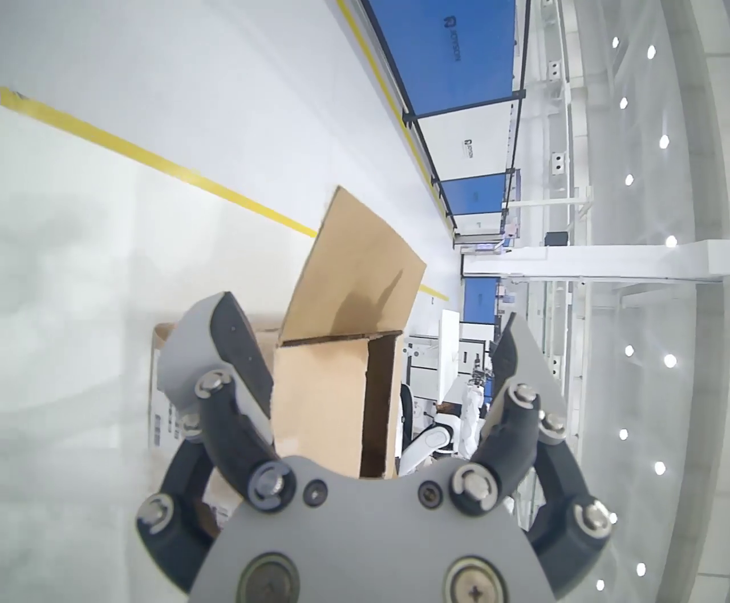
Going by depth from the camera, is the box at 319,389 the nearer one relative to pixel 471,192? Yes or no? yes
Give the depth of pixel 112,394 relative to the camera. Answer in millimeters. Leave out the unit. 230
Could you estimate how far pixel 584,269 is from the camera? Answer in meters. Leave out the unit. 4.701
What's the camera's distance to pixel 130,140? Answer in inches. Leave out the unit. 28.9
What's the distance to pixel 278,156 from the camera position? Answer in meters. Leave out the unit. 1.264
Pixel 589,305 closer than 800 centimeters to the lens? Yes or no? yes
